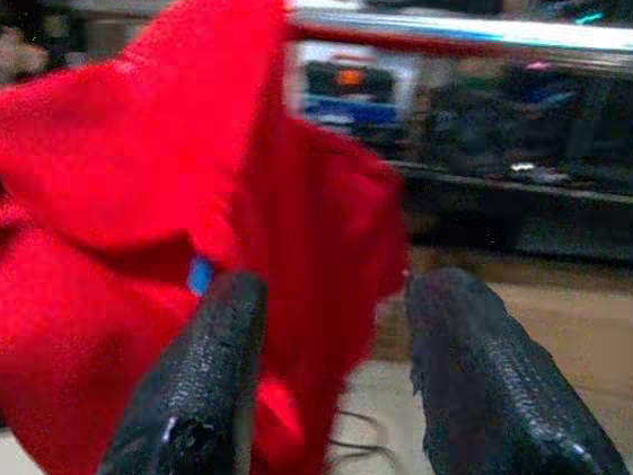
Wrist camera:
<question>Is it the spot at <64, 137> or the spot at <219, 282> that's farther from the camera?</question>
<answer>The spot at <64, 137>.</answer>
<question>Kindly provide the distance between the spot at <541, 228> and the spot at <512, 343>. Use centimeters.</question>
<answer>~88.7 cm.</answer>
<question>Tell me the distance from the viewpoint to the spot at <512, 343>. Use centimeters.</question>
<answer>~6.8 cm.</answer>
